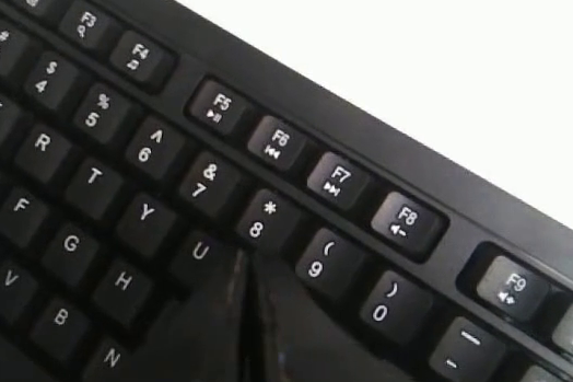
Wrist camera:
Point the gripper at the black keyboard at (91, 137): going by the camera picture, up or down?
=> Up.
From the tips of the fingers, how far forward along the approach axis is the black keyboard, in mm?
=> 48mm.
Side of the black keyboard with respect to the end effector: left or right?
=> Left.
